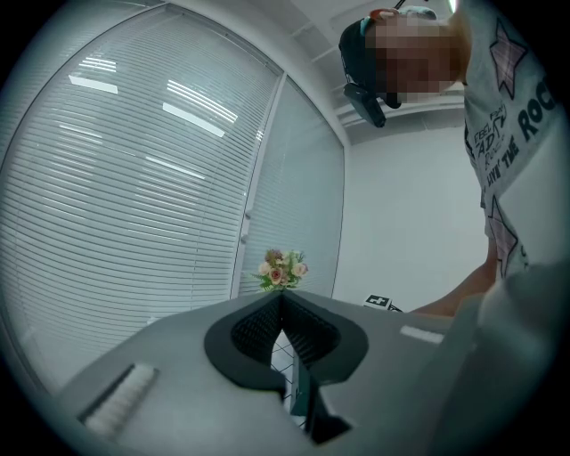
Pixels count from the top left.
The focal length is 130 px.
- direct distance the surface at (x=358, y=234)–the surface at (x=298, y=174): 98.3 centimeters
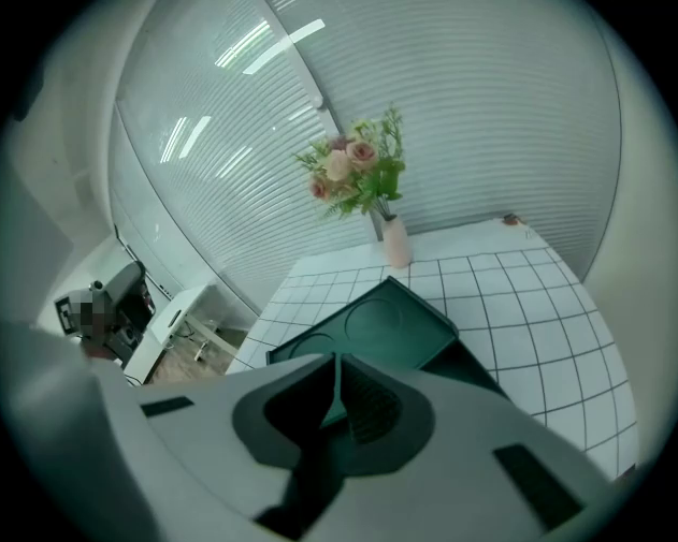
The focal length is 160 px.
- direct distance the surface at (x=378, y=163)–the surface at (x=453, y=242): 31.0 centimeters
